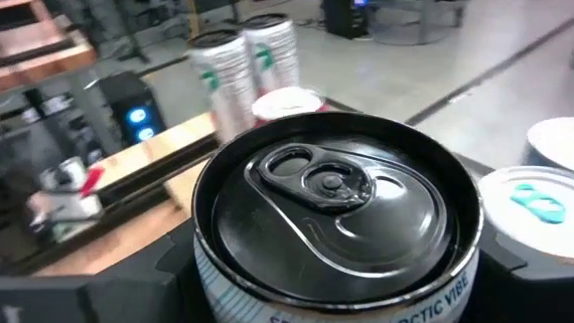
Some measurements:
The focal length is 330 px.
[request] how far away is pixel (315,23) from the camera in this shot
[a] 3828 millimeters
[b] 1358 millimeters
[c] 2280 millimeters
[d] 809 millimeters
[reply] [a] 3828 millimeters
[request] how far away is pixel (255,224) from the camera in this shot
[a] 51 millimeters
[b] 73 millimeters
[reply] [b] 73 millimeters
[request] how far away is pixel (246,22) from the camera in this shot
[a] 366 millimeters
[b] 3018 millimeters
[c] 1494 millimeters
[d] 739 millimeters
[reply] [a] 366 millimeters
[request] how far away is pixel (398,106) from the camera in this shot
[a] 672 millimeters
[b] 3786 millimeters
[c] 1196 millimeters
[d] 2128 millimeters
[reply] [d] 2128 millimeters
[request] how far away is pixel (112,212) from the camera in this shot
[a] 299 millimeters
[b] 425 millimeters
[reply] [b] 425 millimeters
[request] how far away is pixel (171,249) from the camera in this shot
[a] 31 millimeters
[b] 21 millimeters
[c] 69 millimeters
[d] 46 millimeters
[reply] [c] 69 millimeters
